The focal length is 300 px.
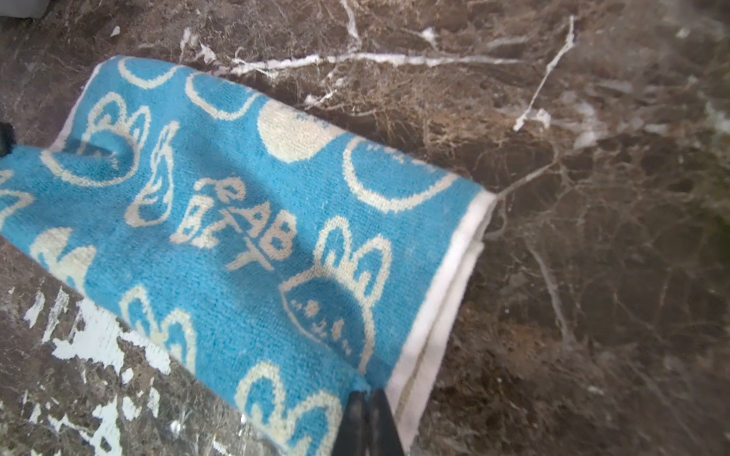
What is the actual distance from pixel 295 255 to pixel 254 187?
0.138ft

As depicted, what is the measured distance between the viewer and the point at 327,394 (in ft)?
0.331

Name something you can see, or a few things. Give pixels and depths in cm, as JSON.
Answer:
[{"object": "blue towel", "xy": [240, 227], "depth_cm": 14.4}]

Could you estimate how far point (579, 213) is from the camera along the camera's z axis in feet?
0.399

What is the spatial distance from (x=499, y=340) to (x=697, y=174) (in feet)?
0.304

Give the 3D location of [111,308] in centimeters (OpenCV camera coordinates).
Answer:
(-11.6, 3.5, 13.6)

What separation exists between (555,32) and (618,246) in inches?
3.67

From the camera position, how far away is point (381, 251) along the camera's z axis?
123mm

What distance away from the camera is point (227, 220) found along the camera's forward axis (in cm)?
14.5

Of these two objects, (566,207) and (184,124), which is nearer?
(566,207)

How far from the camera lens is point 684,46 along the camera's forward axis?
0.122 metres

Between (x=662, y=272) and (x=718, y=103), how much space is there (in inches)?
2.54

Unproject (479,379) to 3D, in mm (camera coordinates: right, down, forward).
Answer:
(46, 58, 120)

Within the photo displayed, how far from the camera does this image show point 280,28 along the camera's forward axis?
194 millimetres

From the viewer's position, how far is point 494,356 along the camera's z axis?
0.121 m

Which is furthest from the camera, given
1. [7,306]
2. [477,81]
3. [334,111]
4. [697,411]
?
[7,306]

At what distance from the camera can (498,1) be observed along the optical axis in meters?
0.151

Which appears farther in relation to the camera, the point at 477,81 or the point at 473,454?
the point at 477,81
